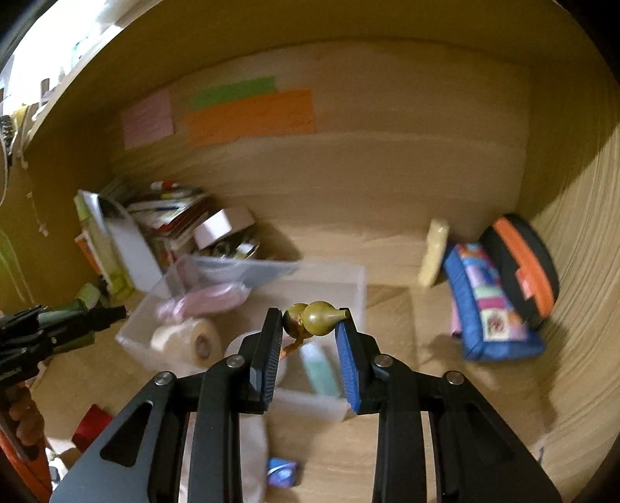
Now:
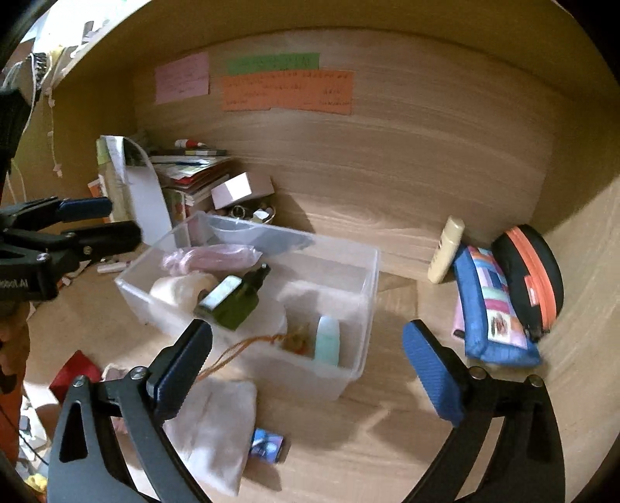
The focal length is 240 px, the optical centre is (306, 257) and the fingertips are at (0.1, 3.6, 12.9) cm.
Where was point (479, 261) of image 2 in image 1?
[468, 260]
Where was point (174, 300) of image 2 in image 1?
[174, 349]
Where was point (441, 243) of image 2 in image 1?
[428, 248]
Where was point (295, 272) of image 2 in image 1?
[286, 300]
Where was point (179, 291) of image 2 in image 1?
[177, 339]
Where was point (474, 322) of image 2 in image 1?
[470, 324]
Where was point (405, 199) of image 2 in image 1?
[385, 208]
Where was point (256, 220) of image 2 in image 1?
[240, 256]
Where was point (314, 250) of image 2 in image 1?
[302, 274]
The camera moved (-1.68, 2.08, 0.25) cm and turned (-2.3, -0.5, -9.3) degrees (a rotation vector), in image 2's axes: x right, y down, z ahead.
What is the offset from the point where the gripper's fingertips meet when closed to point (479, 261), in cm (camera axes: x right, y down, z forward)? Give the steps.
In image 1: (468, 260)
Lens distortion: too large to triangulate
Estimated depth ≈ 25.6 cm
Right of the camera ≈ 22.8 cm
Down from the camera ≈ 0.6 cm
Offset = (right, down, depth) − fingertips = (22.8, 0.6, 25.6) − (0.1, 3.6, 12.9) = (22.7, -3.0, 12.7) cm
Between the fingers? no
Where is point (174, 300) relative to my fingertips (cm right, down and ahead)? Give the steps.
In image 1: (174, 349)
Lens distortion: too large to triangulate
Estimated depth ≈ 20.2 cm
Right of the camera ≈ -12.6 cm
Down from the camera ≈ 4.1 cm
Offset = (right, down, depth) − fingertips = (-12.6, 4.1, 20.2) − (0.1, 3.6, 12.9) = (-12.7, 0.5, 7.3) cm
Between the fingers? no
